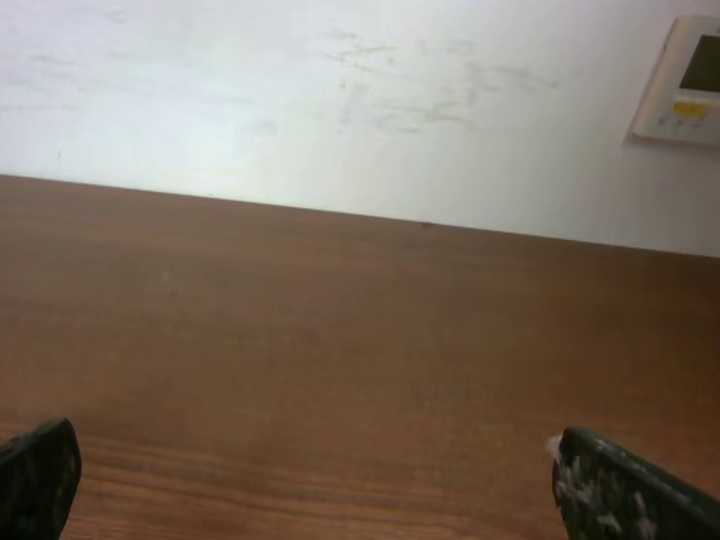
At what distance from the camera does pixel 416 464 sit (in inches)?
11.96

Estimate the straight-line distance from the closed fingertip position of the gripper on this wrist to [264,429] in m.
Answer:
0.229

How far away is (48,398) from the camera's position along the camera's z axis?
30.0 cm

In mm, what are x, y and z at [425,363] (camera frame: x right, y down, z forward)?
(51, 74, 389)

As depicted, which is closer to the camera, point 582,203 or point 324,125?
point 324,125

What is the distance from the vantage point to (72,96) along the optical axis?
1.787 ft

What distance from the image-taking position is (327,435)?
0.312m

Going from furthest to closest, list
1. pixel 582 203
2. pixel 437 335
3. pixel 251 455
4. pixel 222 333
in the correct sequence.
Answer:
pixel 582 203
pixel 437 335
pixel 222 333
pixel 251 455

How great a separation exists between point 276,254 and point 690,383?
1.266 feet

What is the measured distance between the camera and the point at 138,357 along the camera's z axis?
0.345 m

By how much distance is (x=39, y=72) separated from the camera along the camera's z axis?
53.0 cm

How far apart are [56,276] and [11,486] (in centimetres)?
40.9

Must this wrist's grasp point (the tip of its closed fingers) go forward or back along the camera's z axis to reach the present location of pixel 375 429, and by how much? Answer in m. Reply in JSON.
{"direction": "forward", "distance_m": 0.228}

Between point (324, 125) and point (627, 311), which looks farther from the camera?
point (324, 125)

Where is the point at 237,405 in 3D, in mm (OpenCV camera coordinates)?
(-82, 91, 321)

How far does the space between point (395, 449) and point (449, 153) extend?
38.9 centimetres

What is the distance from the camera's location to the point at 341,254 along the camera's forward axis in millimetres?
528

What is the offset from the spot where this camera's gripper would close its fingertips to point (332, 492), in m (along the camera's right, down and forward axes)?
(-0.008, 0.093, 0.183)

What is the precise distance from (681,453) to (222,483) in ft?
1.011

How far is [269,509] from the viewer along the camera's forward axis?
0.261 meters

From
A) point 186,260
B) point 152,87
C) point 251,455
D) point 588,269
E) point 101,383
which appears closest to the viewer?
point 251,455

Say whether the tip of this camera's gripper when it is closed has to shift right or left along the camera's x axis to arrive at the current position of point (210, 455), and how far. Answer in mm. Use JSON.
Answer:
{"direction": "left", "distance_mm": 82}

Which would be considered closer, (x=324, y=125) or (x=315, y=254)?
(x=315, y=254)

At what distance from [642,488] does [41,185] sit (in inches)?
26.76

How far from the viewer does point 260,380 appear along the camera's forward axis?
345 mm

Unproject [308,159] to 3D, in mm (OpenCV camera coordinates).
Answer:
(-64, -135, 592)

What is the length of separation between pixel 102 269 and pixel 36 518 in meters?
0.407
